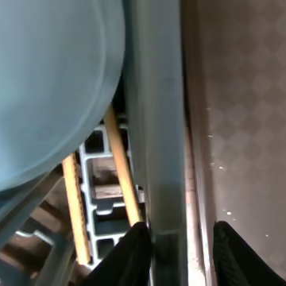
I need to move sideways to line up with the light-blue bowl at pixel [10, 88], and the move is 4.3 centimeters left.
